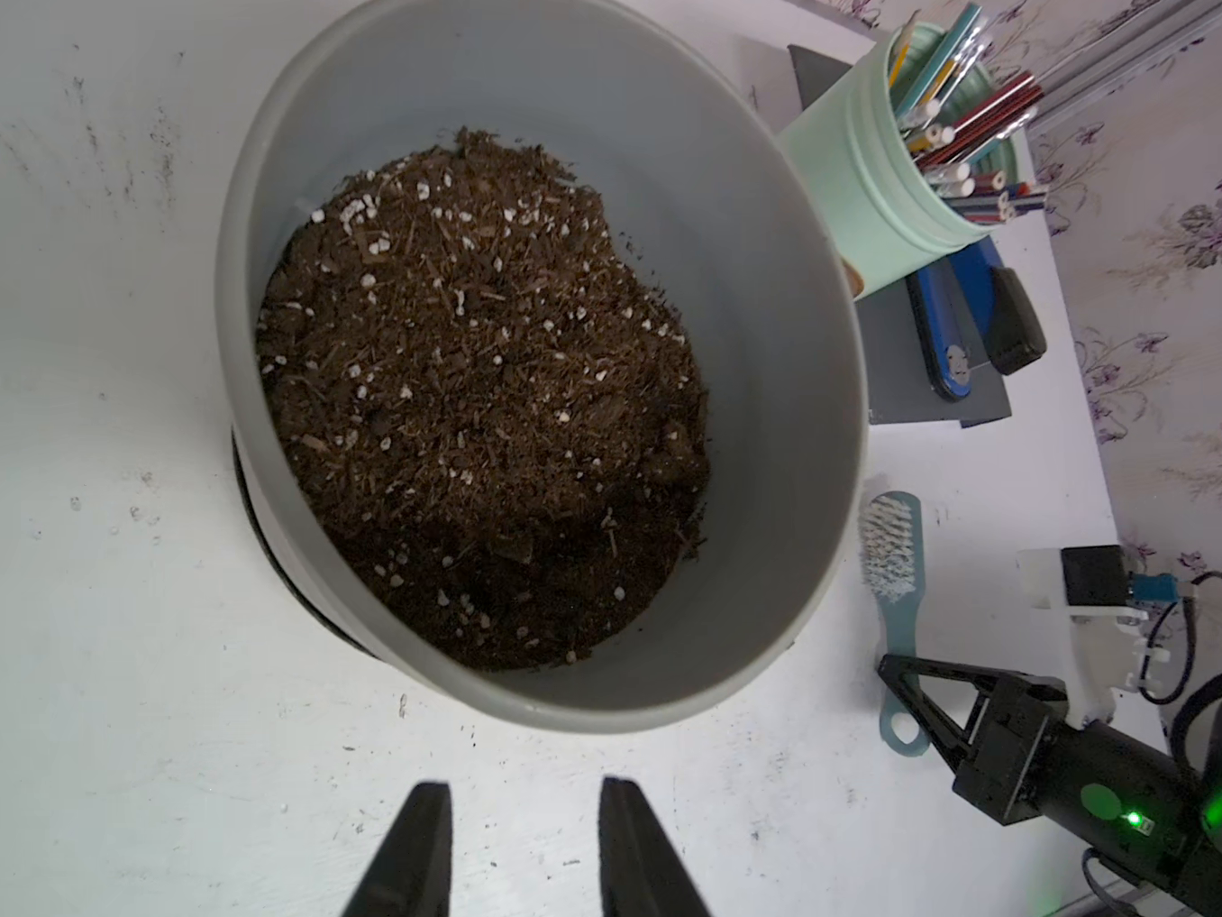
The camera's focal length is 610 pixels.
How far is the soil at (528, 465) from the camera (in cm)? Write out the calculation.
True size ≈ 18.2 cm
Opposite edges: (344, 184), (630, 619)
Apparent size = sqrt((630 - 344)^2 + (619 - 184)^2) = 521 px
Depth = focal length * true size / apparent size = 610 * 18.2 / 521 = 21.3 cm
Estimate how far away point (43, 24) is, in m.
0.28
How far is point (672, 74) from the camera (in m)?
0.20
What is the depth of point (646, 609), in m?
0.23
